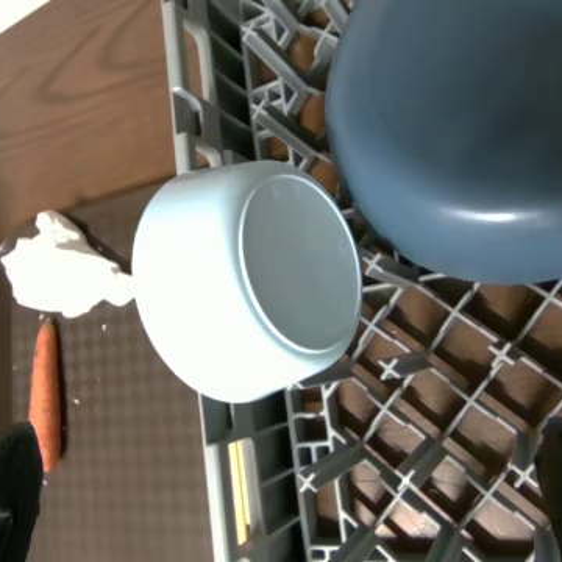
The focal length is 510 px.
Prompt: If you faced the camera, which of your ears, right or left, would be farther from the dark-blue plate seen at (534, 133)?
Response: Right

Prompt: If this photo were cut into a left photo and a right photo, which one, left or right, would the dark-blue plate seen at (534, 133) mostly fit into?
Response: Right

